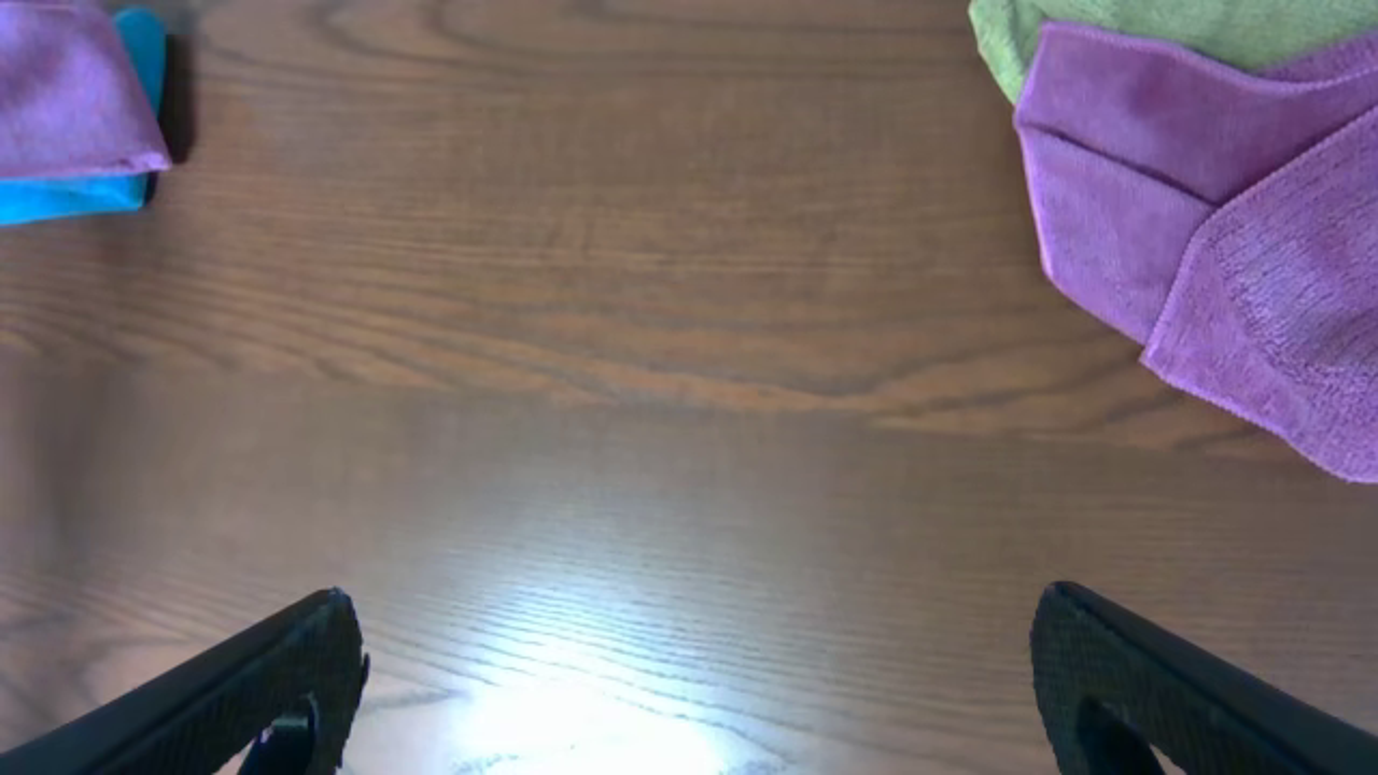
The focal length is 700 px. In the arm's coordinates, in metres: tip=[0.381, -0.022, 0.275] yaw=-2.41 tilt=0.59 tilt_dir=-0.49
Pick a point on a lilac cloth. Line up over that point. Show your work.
Lilac cloth: at (1202, 164)
Where the gripper would land: (805, 514)
Gap right in the picture ~ 0.187 m
Gap up in the picture ~ 0.164 m
Picture right, in the arm's axes = (cos(yaw), sin(yaw)) = (cos(-2.41), sin(-2.41)) = (-0.744, -0.668)
Picture up, in the arm's axes = (-sin(yaw), cos(yaw)) = (0.668, -0.744)
Move = gap right * picture right + gap up * picture up = 0.187 * (-0.744, -0.668) + 0.164 * (0.668, -0.744) = (-0.030, -0.247) m
Target = tip + move = (0.381, -0.022) + (-0.030, -0.247) = (0.351, -0.269) m
Length of the move = sqrt((-0.030)**2 + (-0.247)**2) = 0.249 m
Lined up before moving (within 0.02 m)? 0.249 >= 0.02, so no
